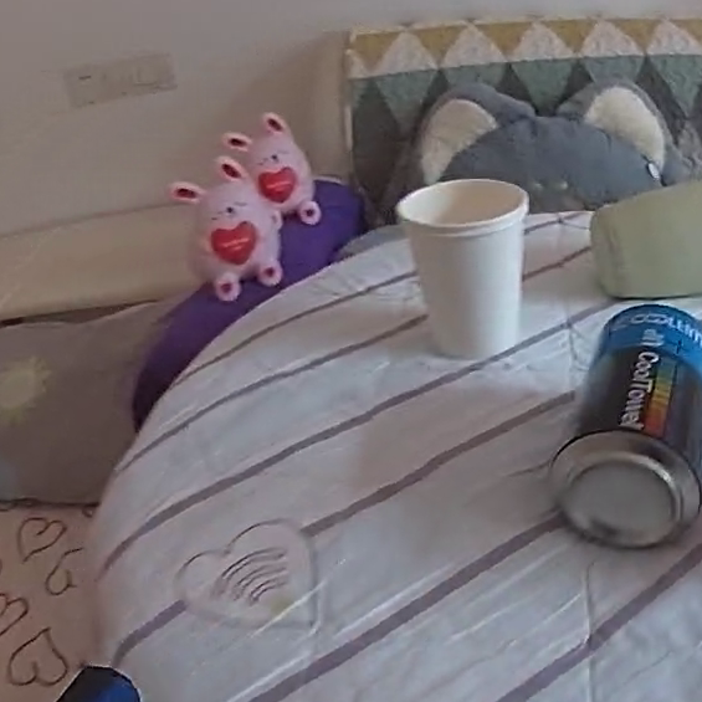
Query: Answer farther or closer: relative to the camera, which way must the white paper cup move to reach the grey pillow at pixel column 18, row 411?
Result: farther
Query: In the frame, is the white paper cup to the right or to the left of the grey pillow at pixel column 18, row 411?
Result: right
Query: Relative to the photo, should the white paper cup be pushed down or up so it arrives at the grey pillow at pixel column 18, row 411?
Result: down
